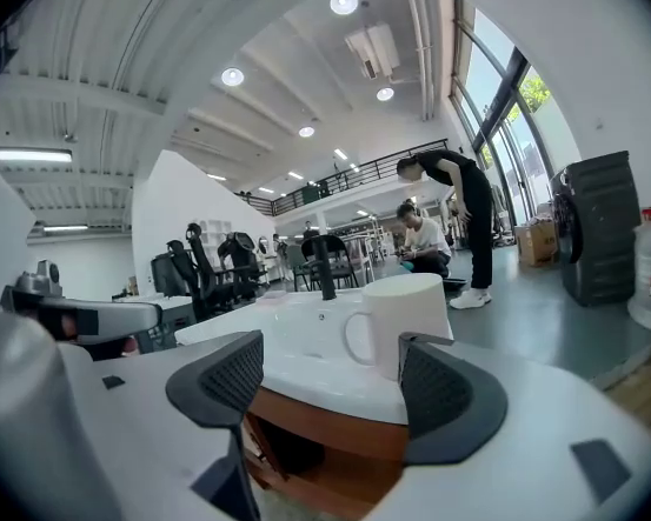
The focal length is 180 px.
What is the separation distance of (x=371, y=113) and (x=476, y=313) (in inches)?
268.38

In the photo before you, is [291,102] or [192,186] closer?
[192,186]

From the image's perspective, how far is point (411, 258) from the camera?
1.686 m

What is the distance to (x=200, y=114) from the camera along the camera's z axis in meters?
3.891

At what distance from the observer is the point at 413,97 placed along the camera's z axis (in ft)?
13.349

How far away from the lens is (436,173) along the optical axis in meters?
1.140

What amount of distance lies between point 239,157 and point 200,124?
2.418 metres

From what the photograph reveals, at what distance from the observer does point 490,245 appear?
3.228ft

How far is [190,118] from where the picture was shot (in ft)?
12.770

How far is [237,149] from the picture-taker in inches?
244.44

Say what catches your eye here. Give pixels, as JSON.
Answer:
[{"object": "white mug", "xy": [413, 321]}]

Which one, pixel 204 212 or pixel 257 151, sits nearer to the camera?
pixel 204 212

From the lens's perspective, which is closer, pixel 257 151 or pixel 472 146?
pixel 472 146

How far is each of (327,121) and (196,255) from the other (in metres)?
6.643

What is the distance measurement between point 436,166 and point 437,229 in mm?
815

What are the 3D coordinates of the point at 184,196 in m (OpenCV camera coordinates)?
(-2.931, -1.264, 2.985)

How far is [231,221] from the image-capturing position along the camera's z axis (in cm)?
414.5

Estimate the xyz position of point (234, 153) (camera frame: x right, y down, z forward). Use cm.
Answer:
(-391.7, -452.0, 637.2)
